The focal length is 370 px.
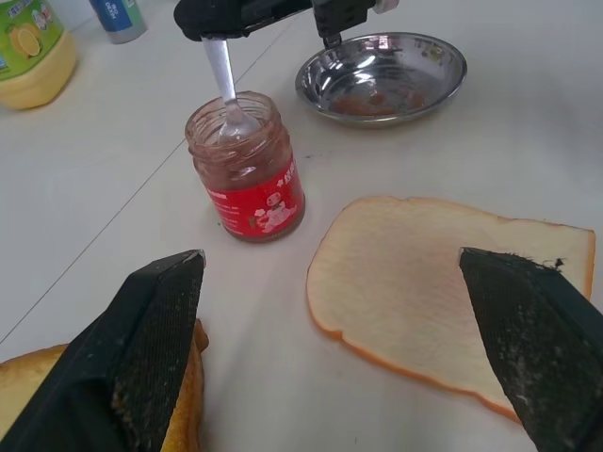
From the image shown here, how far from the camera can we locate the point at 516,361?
0.248ft

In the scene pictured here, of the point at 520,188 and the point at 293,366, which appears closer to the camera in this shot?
the point at 293,366

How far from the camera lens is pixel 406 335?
17.6 cm

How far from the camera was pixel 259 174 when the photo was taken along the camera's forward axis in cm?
20.2

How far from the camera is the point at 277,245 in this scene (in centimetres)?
24.0

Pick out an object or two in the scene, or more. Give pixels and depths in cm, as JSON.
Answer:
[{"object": "spoon", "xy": [224, 88], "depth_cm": 20.5}, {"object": "jam", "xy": [247, 168], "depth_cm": 19.9}]

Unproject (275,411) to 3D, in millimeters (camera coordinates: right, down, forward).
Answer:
(-12, 85, 173)

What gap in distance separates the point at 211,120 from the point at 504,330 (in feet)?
0.571

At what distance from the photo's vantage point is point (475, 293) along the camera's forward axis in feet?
0.302

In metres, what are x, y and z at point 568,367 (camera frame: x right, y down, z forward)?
(0.045, 0.023, 0.061)

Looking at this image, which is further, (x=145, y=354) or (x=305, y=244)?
(x=305, y=244)

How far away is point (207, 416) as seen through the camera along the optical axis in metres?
0.177

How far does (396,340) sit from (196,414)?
97 millimetres

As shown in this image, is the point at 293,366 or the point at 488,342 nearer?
the point at 488,342

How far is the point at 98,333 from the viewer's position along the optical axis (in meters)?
0.062

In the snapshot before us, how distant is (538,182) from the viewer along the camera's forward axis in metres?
0.234

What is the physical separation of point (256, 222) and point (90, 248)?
135 mm

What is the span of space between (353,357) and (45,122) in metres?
0.428
